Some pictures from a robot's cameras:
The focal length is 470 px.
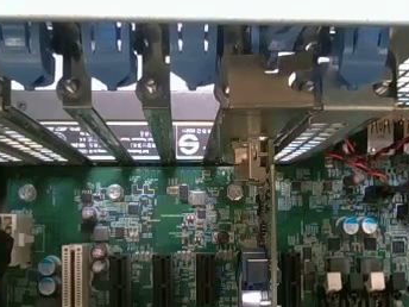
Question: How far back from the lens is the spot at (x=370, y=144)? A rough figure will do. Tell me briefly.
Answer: Estimated at 22 cm.

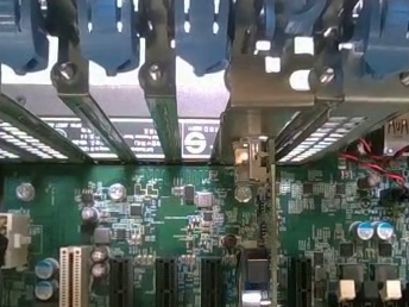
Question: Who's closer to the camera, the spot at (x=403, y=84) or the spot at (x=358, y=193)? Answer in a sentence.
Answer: The spot at (x=403, y=84) sits closer.

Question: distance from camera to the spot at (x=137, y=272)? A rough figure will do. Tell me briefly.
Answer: 21 cm from the camera.

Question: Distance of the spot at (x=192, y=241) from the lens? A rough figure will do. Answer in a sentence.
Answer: I'd estimate 22 cm.

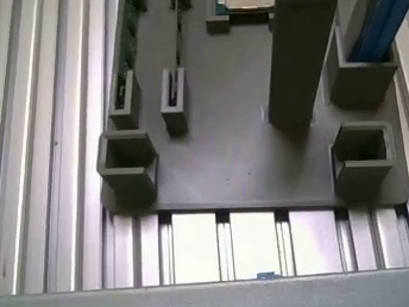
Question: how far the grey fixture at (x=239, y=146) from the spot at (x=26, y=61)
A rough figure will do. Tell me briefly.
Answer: Estimated: 19 cm.

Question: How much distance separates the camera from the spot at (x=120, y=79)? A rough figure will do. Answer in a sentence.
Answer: That's 34 cm.

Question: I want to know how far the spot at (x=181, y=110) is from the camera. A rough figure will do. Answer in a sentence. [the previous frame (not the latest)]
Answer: The depth is 13 cm.

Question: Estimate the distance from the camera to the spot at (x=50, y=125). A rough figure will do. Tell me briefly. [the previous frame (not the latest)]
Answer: 15 cm.

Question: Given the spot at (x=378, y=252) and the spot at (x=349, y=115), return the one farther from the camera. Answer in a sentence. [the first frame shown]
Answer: The spot at (x=378, y=252) lies farther out.

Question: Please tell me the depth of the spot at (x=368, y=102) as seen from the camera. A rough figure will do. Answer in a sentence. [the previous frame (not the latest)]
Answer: That's 11 cm.

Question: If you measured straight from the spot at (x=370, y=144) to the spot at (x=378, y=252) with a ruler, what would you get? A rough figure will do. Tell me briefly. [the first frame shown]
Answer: Estimated: 6 cm.

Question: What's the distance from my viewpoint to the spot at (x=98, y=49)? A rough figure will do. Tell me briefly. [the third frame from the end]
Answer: Around 11 cm.

